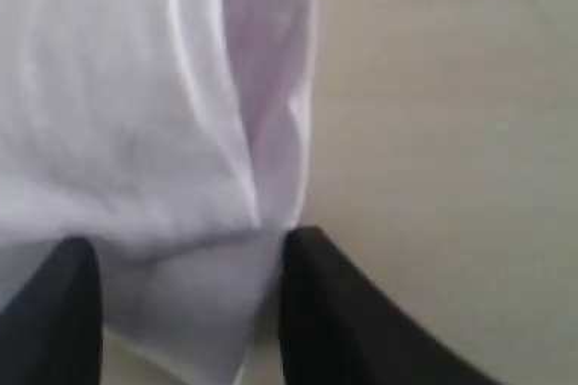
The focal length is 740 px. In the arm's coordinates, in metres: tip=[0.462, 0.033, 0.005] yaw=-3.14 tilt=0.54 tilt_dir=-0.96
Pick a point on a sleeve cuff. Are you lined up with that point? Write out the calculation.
Sleeve cuff: pixel (224, 137)
Where the gripper would land: (201, 295)
Offset right in the picture ≈ 0.007 m
Offset up in the picture ≈ 0.025 m
Picture right, in the arm's axes = (cos(yaw), sin(yaw)) = (cos(-3.14), sin(-3.14)) = (-1.000, -0.002)
Picture up, in the arm's axes = (-sin(yaw), cos(yaw)) = (0.002, -1.000)
Move = offset right * picture right + offset up * picture up = 0.007 * (-1.000, -0.002) + 0.025 * (0.002, -1.000) = (-0.007, -0.025) m
Target = tip + move = (0.462, 0.033) + (-0.007, -0.025) = (0.455, 0.008) m
Length of the move = sqrt((-0.007)^2 + (-0.025)^2) = 0.026 m
Lined up (within 0.02 m)? 0.026 >= 0.02, so no
